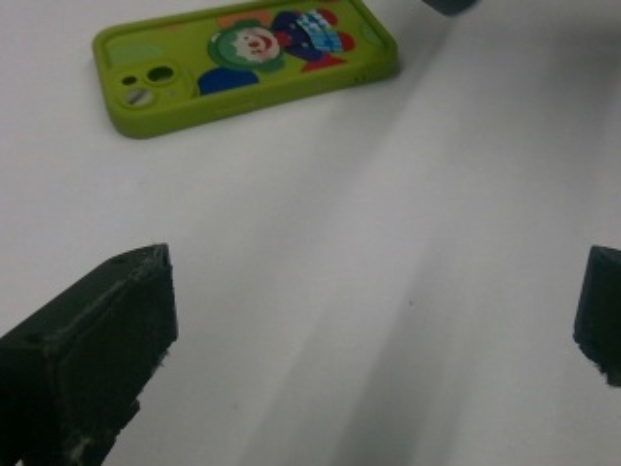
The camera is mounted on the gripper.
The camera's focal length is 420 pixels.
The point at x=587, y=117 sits 0.217 m from the camera.
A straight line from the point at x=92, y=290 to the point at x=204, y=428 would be 0.083 m long.
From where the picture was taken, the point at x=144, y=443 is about 0.134 m away.
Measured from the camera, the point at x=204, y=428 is 0.136 m away.
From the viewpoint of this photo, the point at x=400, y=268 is 0.167 m away.
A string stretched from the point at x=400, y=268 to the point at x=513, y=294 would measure 0.046 m.
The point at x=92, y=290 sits 0.072 m from the camera.
